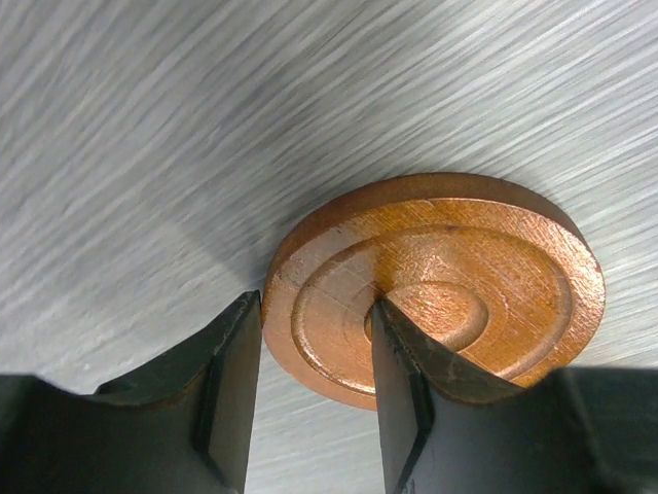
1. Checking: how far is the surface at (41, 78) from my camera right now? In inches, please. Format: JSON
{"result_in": 4.1}
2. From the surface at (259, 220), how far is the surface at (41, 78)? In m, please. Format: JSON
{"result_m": 0.064}
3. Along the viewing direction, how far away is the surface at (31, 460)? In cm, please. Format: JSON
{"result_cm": 3.5}
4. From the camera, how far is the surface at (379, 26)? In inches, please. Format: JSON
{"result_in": 3.7}
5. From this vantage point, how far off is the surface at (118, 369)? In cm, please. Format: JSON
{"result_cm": 18.9}
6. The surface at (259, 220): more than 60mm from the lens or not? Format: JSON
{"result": true}
